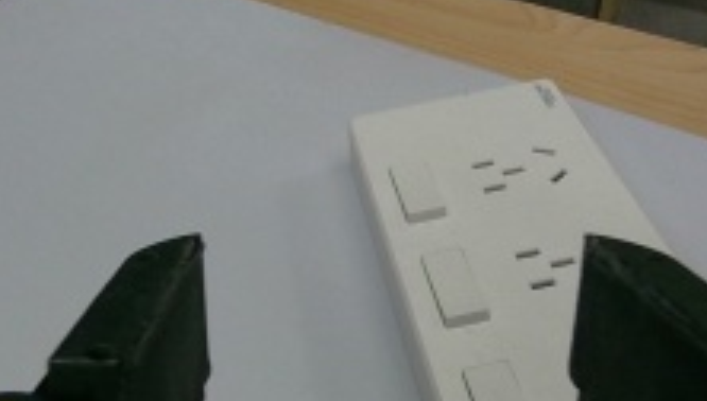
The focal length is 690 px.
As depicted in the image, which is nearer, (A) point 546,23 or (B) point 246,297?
(B) point 246,297

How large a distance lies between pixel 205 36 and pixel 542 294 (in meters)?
0.248

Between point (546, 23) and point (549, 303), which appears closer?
point (549, 303)

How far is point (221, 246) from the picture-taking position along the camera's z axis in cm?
27.0

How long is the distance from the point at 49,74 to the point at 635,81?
0.303m

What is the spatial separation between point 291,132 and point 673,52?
0.205 meters

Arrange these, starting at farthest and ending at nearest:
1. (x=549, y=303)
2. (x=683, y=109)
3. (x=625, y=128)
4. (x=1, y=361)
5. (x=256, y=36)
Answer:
(x=256, y=36) > (x=683, y=109) > (x=625, y=128) > (x=1, y=361) > (x=549, y=303)

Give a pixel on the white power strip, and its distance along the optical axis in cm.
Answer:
[492, 319], 20.7 cm

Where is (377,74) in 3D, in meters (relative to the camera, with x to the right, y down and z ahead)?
(0.011, -0.061, 0.342)

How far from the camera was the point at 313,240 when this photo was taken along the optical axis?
26.9cm

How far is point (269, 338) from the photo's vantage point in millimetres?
238

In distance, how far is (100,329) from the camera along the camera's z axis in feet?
0.244

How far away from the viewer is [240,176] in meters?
0.298

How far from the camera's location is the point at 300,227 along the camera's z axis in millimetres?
274

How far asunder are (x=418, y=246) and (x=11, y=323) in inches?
6.06

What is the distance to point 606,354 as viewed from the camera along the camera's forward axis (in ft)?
0.303

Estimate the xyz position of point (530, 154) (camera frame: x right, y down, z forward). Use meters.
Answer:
(0.064, -0.016, 0.255)

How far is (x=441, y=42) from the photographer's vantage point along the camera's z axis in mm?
391
